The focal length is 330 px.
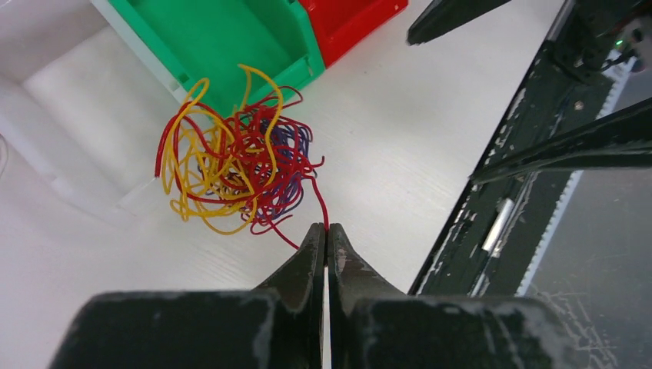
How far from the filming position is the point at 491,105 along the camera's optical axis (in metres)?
0.407

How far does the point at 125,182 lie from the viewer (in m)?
0.322

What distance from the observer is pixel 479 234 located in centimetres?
39.8

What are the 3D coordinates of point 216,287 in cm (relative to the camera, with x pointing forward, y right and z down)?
(33.8, -11.7, 10.4)

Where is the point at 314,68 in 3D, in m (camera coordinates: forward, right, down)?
(0.324, -0.016, -0.114)

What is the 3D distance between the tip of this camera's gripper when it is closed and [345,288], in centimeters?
7.4

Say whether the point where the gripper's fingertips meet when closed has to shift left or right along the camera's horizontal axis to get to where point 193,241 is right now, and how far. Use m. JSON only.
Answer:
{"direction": "left", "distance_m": 0.137}

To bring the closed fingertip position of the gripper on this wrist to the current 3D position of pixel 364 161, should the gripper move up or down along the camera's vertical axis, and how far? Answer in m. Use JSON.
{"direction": "up", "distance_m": 0.045}

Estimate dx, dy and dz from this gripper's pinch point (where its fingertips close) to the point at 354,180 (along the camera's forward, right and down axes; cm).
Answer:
(22.0, 2.8, -2.5)

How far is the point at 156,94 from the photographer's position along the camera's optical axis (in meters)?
0.331

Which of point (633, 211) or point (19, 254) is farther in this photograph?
point (633, 211)

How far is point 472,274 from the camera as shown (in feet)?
1.294

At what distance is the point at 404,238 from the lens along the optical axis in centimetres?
38.0

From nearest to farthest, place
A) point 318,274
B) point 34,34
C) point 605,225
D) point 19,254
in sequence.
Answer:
1. point 318,274
2. point 34,34
3. point 19,254
4. point 605,225

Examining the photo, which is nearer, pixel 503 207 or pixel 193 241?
pixel 193 241

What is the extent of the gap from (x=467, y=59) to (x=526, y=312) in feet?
1.411

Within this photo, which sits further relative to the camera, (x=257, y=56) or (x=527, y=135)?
(x=527, y=135)

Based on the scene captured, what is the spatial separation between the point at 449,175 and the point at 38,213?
16.73 inches

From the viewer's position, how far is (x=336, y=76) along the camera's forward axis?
1.209 feet

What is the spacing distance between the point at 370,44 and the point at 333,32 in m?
0.073

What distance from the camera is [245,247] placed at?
13.58 inches

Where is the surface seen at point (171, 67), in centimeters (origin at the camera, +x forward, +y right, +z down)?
(26.0, -12.6, -9.3)

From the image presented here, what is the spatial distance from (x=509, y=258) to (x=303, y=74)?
1.061 ft

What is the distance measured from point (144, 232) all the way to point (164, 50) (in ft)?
0.573

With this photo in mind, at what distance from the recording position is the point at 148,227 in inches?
12.86

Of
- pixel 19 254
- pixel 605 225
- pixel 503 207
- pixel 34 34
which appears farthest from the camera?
pixel 605 225

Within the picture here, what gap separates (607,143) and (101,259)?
1.271ft
